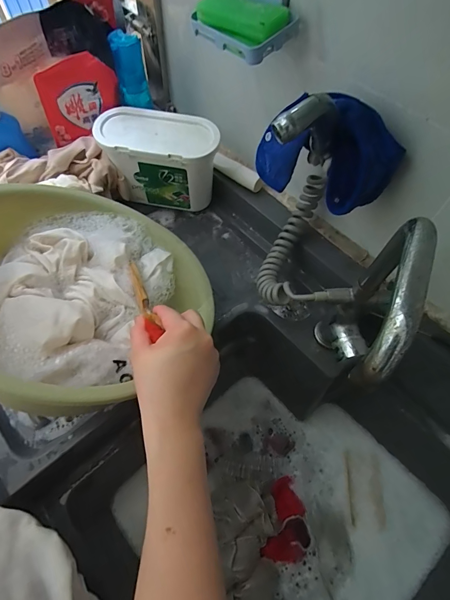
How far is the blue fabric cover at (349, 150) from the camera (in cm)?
41.6
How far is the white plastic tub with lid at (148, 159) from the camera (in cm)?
62.0
